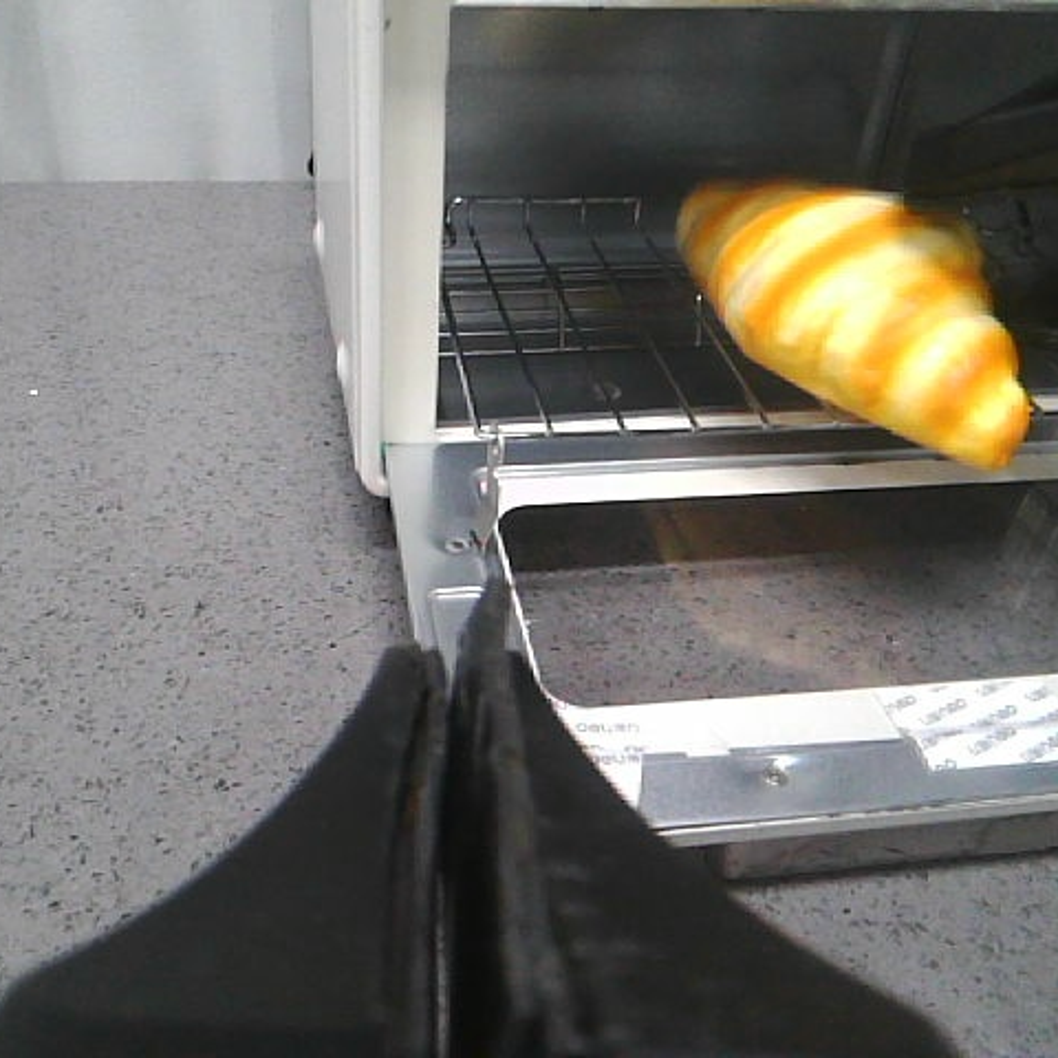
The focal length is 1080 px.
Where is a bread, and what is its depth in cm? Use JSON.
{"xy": [856, 296], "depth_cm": 32.5}
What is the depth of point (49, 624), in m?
0.35
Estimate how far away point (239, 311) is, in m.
0.55
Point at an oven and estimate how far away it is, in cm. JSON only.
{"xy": [832, 644], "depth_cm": 35.7}
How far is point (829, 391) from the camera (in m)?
0.34
